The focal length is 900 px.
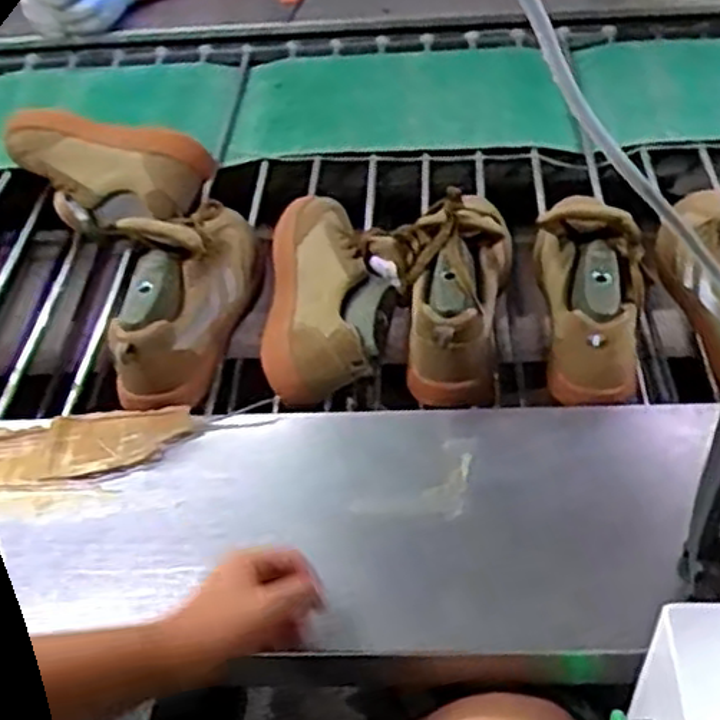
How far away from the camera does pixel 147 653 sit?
59.4cm

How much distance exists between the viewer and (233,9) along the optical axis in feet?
5.138

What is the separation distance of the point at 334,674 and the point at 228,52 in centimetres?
121.6

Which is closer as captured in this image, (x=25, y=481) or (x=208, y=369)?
(x=25, y=481)

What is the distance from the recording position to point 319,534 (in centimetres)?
73.5

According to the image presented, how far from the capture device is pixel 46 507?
2.586 feet

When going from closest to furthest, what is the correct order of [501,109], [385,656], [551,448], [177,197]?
1. [385,656]
2. [551,448]
3. [177,197]
4. [501,109]

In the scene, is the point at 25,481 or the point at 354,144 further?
the point at 354,144

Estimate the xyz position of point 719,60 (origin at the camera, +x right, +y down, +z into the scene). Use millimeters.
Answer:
(510, -425, 1272)

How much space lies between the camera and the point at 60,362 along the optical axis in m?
1.489

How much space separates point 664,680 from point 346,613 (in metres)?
0.241

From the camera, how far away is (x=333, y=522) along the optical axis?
0.742 metres

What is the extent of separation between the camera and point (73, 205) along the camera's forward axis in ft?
3.797

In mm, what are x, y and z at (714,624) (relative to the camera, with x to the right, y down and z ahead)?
(197, 147, 493)

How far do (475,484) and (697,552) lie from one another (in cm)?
19.3

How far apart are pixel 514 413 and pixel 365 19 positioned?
938 millimetres

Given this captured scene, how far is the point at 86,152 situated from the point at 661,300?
899mm

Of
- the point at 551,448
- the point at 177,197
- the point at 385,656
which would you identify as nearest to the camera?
the point at 385,656

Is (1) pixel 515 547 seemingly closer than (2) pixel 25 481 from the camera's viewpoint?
Yes

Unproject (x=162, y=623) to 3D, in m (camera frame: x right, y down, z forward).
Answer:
(-0.129, 0.172, 0.586)

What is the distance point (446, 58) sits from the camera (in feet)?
4.857

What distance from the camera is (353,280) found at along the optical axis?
91.5 centimetres

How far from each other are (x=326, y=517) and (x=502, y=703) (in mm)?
203
